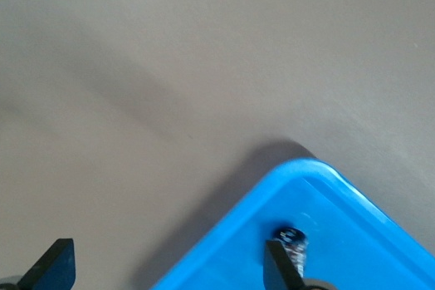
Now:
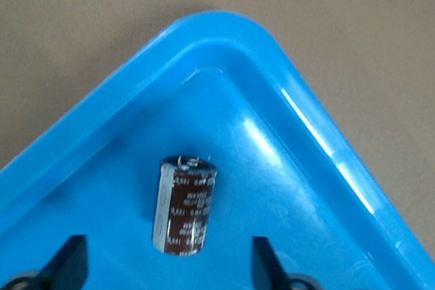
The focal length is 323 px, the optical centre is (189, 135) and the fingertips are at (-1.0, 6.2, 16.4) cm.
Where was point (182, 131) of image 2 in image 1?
[281, 213]
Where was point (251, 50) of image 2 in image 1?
[321, 175]
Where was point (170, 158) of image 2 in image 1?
[276, 230]
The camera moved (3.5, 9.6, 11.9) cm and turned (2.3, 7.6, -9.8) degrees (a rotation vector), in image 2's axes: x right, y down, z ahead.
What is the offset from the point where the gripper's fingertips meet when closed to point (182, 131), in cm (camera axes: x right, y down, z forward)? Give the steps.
In image 1: (281, 213)
Lens distortion: small
Without the rotation = (281, 213) rotated by (-2.3, -7.6, 9.8) degrees = (222, 235)
Disparity in y = 235 - 131 = 104 px
Pixels from centre = 235 - 135 = 100 px
Depth = (focal length * move down - pixels from centre * move ahead) / disparity = (323 * 9.6 - 100 * 11.9) / 104 = (3100.8 - 1190) / 104 = 1910.8 / 104 = 18.4 cm
Right of the camera = (x - centre x) * depth / focal length = (182 - 189) * 18.4 / 323 = -0.4 cm
Down from the camera = (y - centre y) * depth / focal length = (131 - 135) * 18.4 / 323 = -0.2 cm
Offset = (right, down, depth) - fingertips = (-0.4, -0.2, 18.4) - (-1.0, 6.2, 16.4) = (0.6, -6.4, 2.0) cm
Between the fingers? no
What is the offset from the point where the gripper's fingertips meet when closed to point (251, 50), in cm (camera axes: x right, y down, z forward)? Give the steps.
In image 1: (321, 175)
Lens distortion: small
Without the rotation = (321, 175) rotated by (-2.3, -7.6, 9.8) degrees = (265, 204)
Disparity in y = 204 - 50 = 154 px
Pixels from centre = 204 - 135 = 69 px
Depth = (focal length * move down - pixels from centre * move ahead) / disparity = (323 * 9.6 - 69 * 11.9) / 154 = (3100.8 - 821.1) / 154 = 2279.7 / 154 = 14.8 cm
Right of the camera = (x - centre x) * depth / focal length = (251 - 189) * 14.8 / 323 = 2.8 cm
Down from the camera = (y - centre y) * depth / focal length = (50 - 135) * 14.8 / 323 = -3.9 cm
Offset = (right, down, depth) - fingertips = (2.8, -3.9, 14.8) - (-1.0, 6.2, 16.4) = (3.8, -10.1, -1.6) cm
Between the fingers? no
